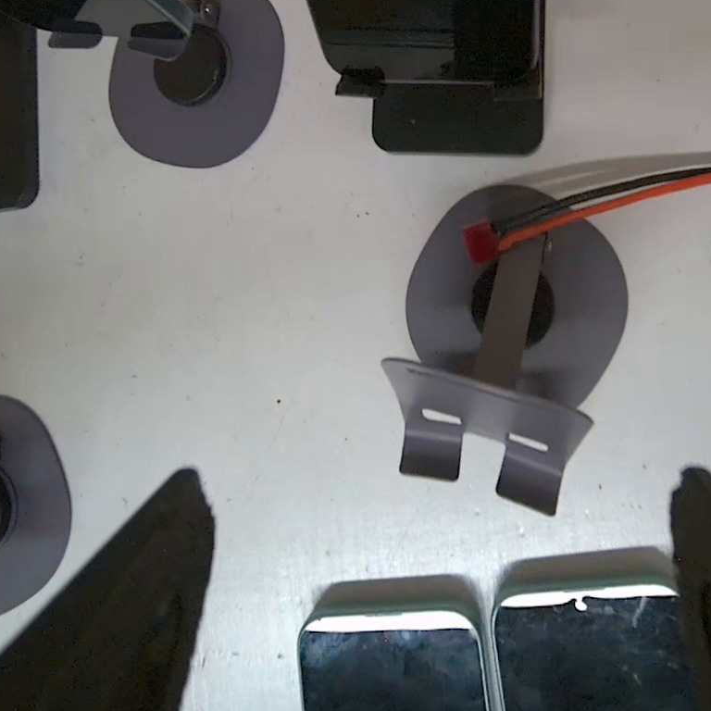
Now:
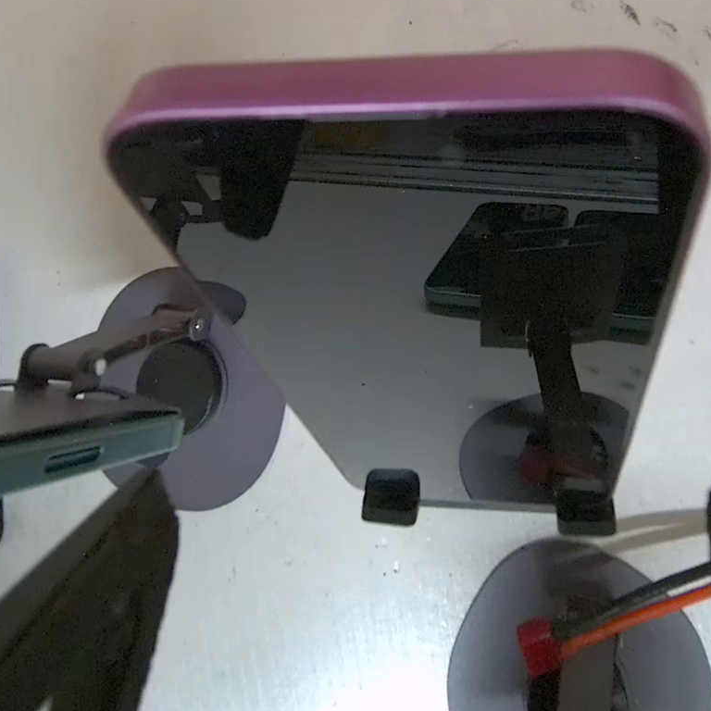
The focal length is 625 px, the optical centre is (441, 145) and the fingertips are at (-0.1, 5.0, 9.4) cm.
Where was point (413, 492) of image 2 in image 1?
[378, 78]
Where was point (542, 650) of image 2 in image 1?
[484, 243]
